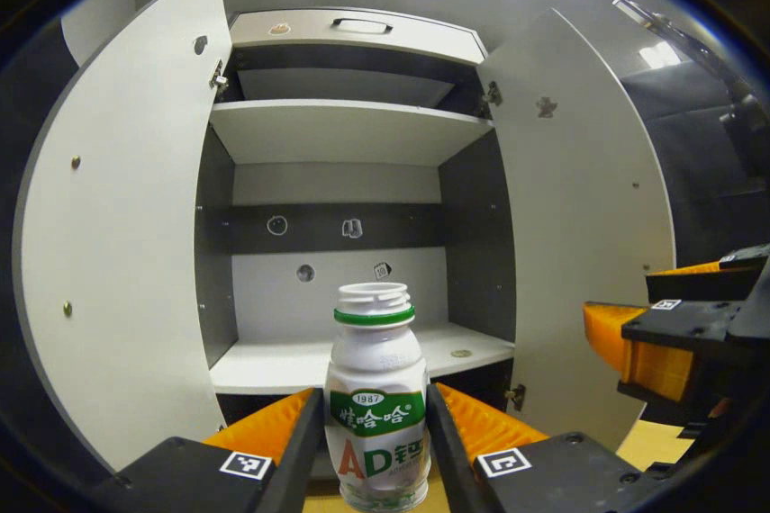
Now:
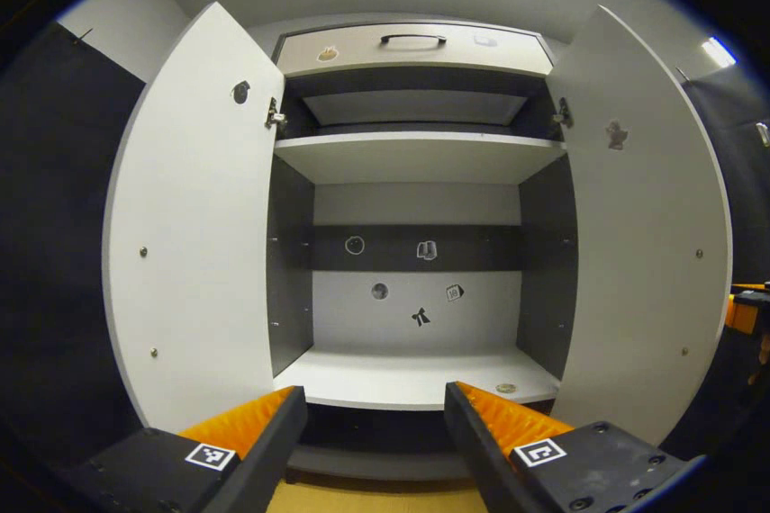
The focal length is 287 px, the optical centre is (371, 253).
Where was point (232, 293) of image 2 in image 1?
[164, 256]
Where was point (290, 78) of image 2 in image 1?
[237, 48]
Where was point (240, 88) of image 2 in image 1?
[200, 41]
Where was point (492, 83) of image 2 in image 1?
[426, 69]
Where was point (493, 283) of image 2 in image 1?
[418, 260]
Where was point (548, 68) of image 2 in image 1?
[480, 58]
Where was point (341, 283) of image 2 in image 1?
[264, 266]
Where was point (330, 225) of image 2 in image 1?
[251, 205]
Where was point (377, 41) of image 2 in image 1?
[330, 22]
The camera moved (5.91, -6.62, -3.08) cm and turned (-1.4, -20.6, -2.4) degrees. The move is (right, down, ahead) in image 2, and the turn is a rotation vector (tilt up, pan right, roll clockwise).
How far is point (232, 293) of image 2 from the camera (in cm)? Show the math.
Match in image 1: (164, 256)
Lens distortion: too large to triangulate
Estimated depth ≈ 32.0 cm
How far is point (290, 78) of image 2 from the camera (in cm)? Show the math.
Match in image 1: (237, 48)
Lens distortion: too large to triangulate
Estimated depth ≈ 42.0 cm
